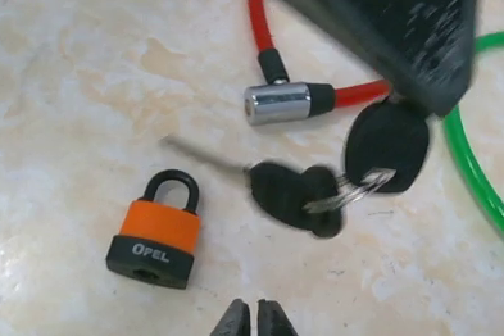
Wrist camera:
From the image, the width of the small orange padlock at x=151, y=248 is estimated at 4.1 cm.
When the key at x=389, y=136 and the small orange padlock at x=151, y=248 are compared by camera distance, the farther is the small orange padlock.
